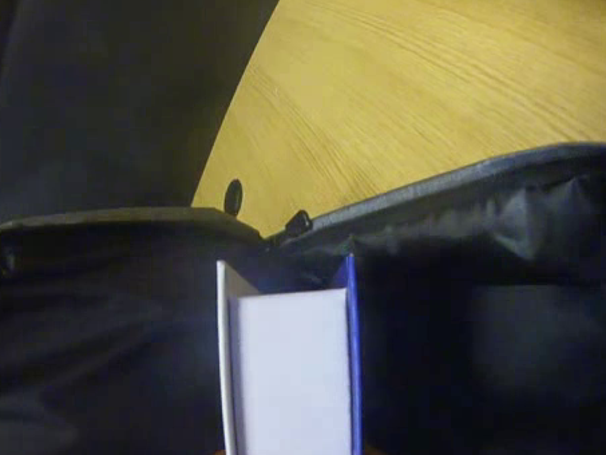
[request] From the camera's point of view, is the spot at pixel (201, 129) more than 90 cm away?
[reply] Nope.
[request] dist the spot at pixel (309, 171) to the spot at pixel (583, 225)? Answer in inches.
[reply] They're about 10.8 in apart.
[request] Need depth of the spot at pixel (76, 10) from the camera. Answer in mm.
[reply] 371 mm, roughly.
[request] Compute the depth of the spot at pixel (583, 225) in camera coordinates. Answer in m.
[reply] About 0.147 m.
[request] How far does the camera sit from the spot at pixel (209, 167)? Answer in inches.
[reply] Depth: 24.8 in.
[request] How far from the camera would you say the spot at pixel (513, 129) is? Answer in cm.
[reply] Approximately 21.4 cm.
